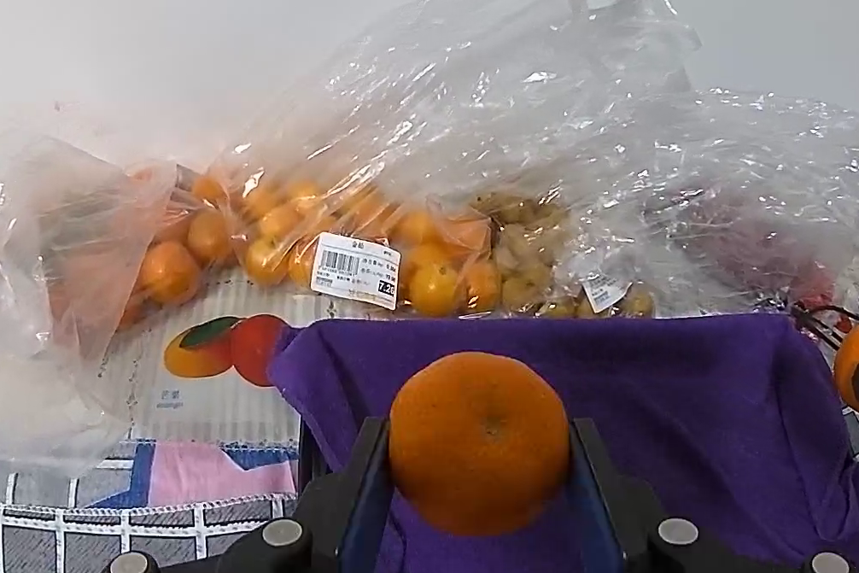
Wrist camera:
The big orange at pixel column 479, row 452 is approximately 37 millimetres in width.
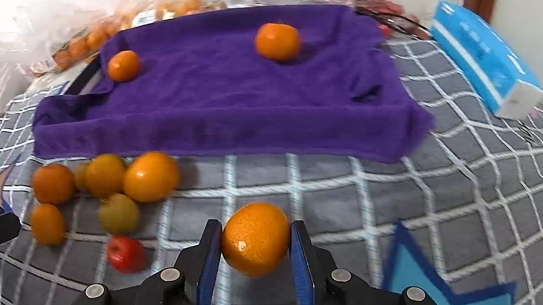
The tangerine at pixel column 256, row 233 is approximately 29 millimetres in width.
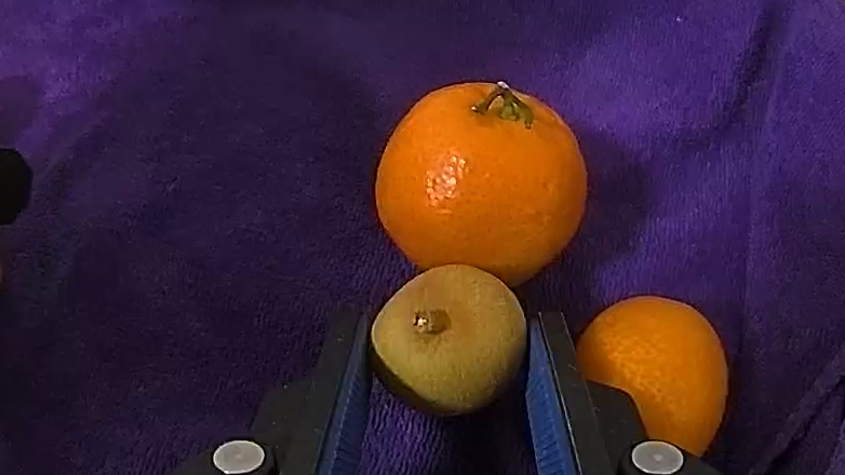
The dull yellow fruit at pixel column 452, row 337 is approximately 24 millimetres in width.
